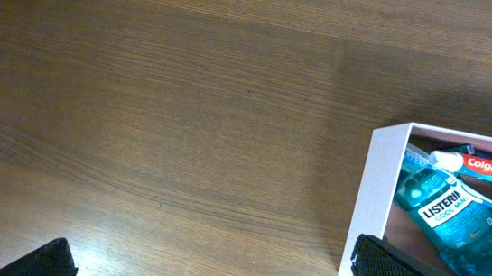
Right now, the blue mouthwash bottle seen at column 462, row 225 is 13.7 in from the gripper tips.
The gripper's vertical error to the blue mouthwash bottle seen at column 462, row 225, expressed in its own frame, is 5.6 in down.
